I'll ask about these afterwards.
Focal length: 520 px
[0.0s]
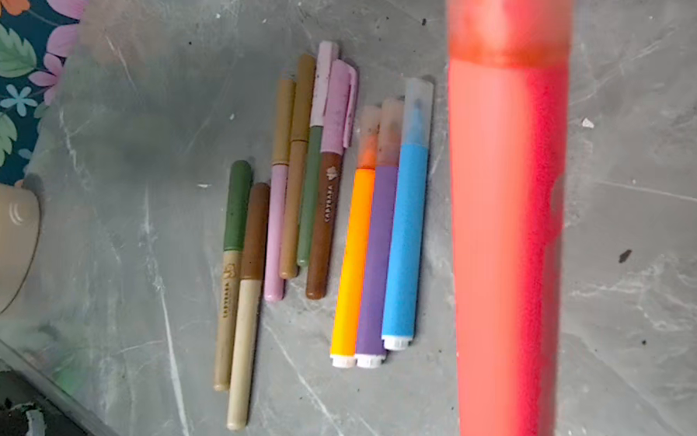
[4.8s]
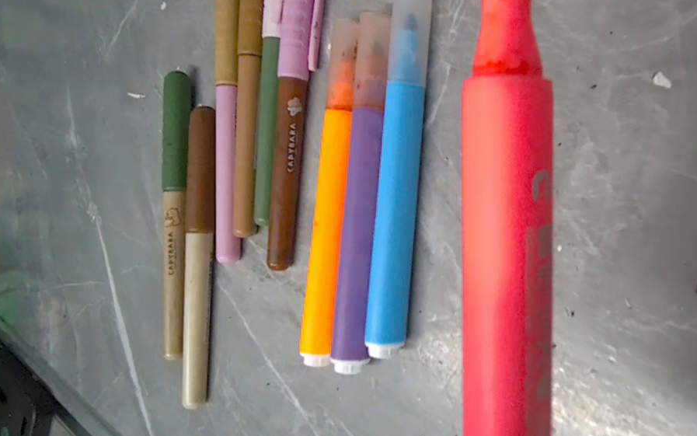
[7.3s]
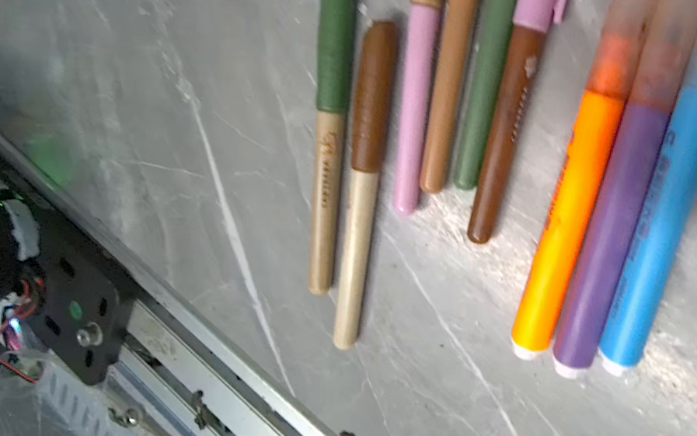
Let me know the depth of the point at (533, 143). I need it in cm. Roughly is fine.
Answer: roughly 19 centimetres
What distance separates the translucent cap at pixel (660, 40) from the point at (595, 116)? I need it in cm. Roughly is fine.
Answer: roughly 3 centimetres
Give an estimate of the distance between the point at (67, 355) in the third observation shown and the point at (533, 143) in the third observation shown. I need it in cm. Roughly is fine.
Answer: roughly 31 centimetres
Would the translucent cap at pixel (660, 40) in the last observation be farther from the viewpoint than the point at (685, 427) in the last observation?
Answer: no
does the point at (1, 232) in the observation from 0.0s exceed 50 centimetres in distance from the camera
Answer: yes
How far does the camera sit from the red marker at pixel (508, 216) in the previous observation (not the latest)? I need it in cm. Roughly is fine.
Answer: roughly 7 centimetres
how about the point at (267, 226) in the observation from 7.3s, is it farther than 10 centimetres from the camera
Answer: yes
